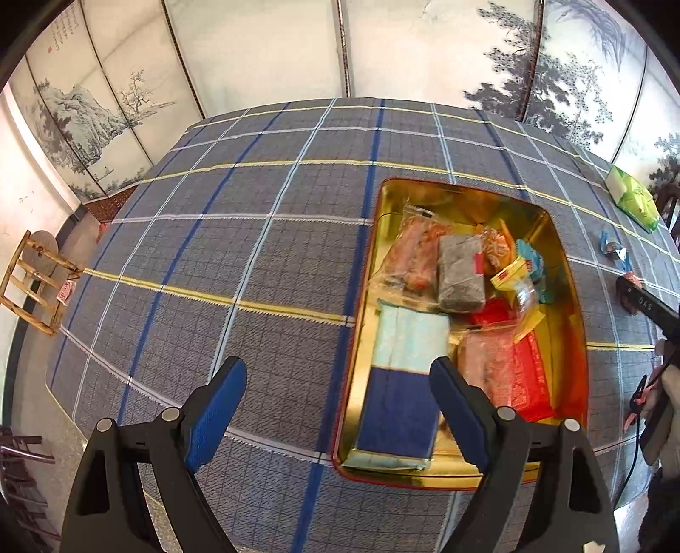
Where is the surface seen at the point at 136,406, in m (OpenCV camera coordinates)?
(-0.199, 0.115, 0.181)

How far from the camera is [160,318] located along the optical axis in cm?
22.9

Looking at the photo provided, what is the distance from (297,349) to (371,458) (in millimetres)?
101

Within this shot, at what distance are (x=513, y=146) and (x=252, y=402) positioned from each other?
533 mm

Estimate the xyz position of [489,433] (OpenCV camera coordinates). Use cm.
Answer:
(4.5, 4.3, 6.0)

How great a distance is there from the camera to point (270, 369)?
196 mm

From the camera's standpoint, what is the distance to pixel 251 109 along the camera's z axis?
1.615ft

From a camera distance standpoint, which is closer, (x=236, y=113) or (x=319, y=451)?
(x=319, y=451)

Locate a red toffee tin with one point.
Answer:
[574,306]

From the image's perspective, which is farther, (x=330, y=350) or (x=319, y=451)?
(x=330, y=350)

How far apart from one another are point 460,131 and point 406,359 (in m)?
0.408

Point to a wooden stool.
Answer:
(36, 277)

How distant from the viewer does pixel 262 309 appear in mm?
223

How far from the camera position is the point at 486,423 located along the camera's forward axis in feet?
0.211

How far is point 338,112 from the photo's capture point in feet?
1.367

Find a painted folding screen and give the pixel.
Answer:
(255, 55)

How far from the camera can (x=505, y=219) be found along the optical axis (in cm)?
22.4

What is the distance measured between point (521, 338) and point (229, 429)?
24.3cm

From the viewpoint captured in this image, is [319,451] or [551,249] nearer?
[319,451]

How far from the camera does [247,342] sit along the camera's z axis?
209 millimetres
